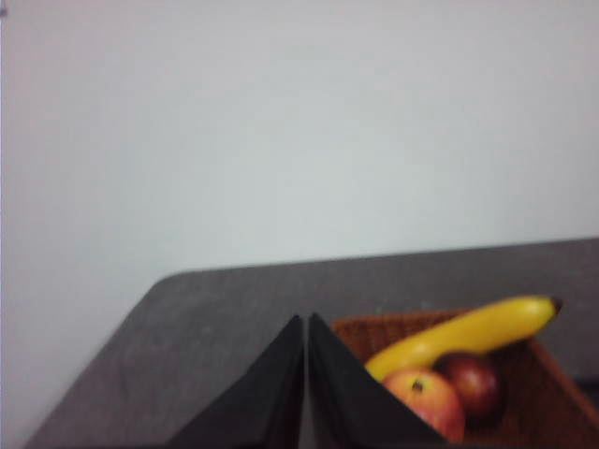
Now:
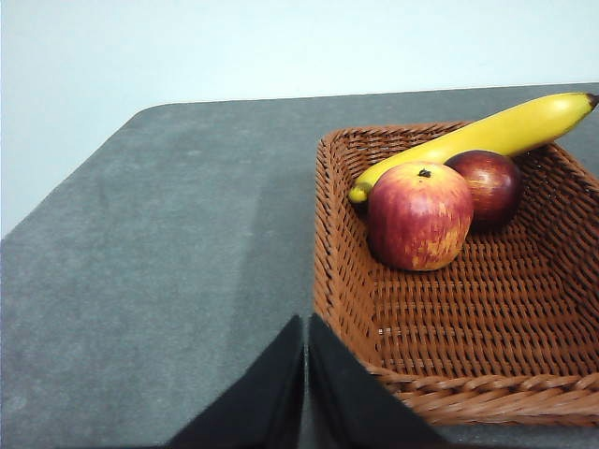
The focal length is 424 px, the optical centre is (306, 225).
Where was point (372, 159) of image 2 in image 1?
[373, 347]
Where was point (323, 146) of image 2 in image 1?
hidden
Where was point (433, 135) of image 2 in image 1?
[424, 325]
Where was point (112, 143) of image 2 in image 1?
[132, 320]
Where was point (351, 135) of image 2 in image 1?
[351, 325]
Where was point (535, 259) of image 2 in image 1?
out of view
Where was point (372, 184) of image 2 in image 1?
hidden
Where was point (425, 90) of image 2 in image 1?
[415, 252]
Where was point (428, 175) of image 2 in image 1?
[420, 388]
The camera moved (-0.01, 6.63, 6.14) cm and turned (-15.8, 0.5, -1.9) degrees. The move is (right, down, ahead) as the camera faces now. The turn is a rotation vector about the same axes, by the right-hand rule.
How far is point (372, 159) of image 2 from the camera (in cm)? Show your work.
Match in image 1: (373, 347)
Lens distortion: small
Corrected for the turn = (373, 347) rotated by (15.8, -0.5, 1.9) degrees = (365, 229)
Shift in y = 229 - 159 = 70 px
Pixels from centre = 229 - 225 = 4 px
Depth = (focal length * move down - pixels from centre * move ahead) / shift = (424 * 6.63 - 4 * 6.14) / 70 = (2811.12 - 24.56) / 70 = 2786.56 / 70 = 39.8 cm
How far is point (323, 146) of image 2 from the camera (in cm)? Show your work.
Match in image 1: hidden, so can't triangulate
Depth ~ 37.4 cm
